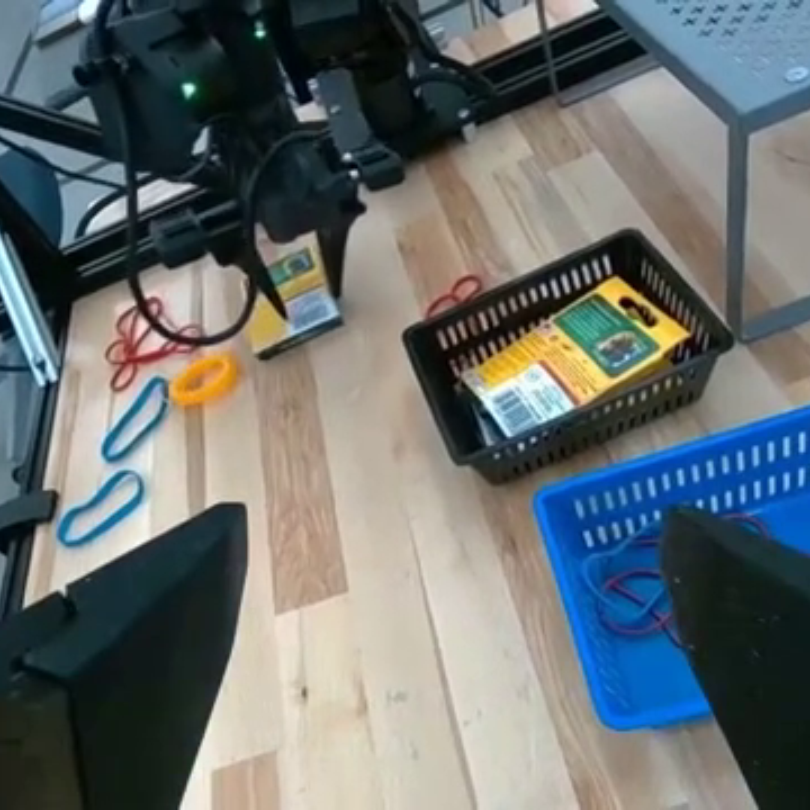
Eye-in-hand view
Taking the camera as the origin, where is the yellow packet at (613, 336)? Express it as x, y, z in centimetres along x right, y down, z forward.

(13.1, -4.1, 42.0)

